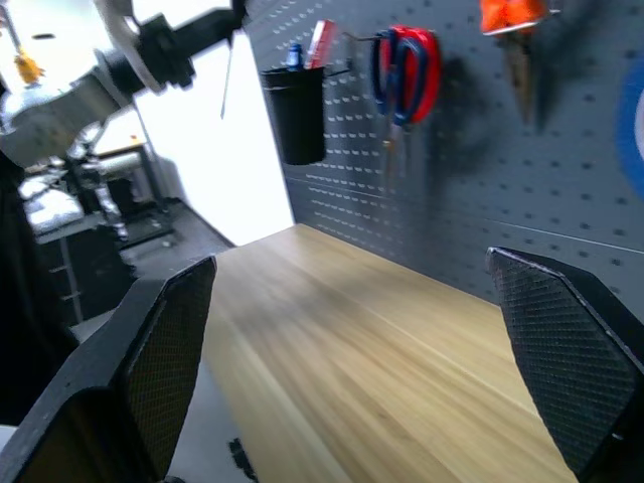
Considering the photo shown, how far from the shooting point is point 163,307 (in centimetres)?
7.0

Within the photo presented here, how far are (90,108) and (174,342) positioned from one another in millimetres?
381

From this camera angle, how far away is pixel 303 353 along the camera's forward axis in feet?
1.413

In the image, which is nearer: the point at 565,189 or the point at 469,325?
the point at 565,189

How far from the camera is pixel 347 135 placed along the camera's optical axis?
55.8 cm

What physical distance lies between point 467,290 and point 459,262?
35 millimetres

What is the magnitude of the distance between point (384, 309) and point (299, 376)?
0.444 ft

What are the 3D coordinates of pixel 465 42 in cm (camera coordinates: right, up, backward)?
(12.6, 17.1, -33.9)

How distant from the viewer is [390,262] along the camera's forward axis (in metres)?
0.585

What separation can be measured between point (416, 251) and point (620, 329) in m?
0.467

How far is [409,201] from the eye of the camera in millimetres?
496

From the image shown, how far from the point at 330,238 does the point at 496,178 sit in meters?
0.393

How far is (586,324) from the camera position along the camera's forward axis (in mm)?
67

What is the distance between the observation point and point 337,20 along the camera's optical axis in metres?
0.481

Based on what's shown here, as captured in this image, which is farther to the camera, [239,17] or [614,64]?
[239,17]

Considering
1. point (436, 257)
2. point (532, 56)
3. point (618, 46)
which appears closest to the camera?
point (618, 46)

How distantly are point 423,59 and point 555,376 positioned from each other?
33.8 cm

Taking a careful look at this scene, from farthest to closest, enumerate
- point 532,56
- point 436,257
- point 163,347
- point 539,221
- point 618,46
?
point 436,257 → point 539,221 → point 532,56 → point 618,46 → point 163,347

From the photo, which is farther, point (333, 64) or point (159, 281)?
point (333, 64)

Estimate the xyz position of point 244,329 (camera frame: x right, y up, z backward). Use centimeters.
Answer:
(-9.7, -11.5, -51.0)

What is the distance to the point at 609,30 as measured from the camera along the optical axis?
0.248m

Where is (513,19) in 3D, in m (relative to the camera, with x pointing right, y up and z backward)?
(0.132, 0.150, -0.265)

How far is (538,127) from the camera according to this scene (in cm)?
31.4
